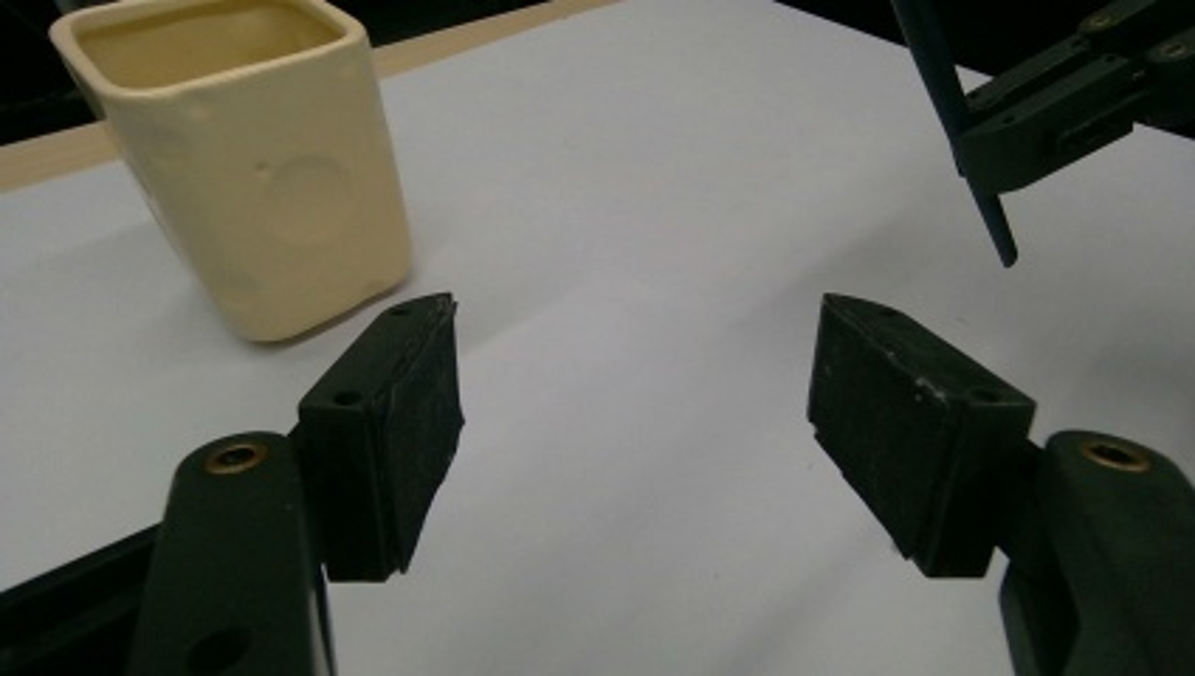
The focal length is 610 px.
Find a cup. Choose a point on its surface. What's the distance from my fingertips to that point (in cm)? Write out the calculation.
Where the fingertips would meet: at (651, 348), depth ≈ 11.2 cm
Cup: at (229, 83), depth ≈ 17.9 cm
Forward = object depth − fingertip depth = 17.9 − 11.2 = 6.7 cm
Right of the fingertips ≈ -11.8 cm
Down from the fingertips ≈ -7.7 cm
Distance = √(forward² + right² + down²) = √(6.7² + (-11.8)² + (-7.7)²) = 15.6 cm
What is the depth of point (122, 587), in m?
0.065
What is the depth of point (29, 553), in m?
0.189
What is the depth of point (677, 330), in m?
0.266
